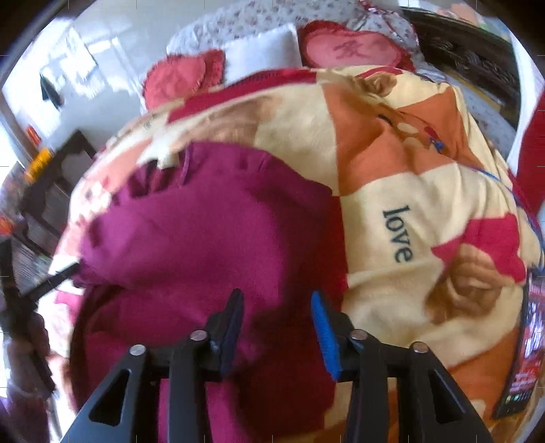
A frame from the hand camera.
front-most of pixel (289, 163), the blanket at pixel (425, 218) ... blanket at pixel (425, 218)
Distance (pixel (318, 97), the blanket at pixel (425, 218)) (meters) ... 0.212
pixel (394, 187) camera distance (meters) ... 0.173
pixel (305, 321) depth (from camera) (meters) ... 0.153
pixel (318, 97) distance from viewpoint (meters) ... 0.239
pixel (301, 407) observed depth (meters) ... 0.116
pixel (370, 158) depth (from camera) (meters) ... 0.199
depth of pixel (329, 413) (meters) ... 0.107
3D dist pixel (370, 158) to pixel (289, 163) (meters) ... 0.090
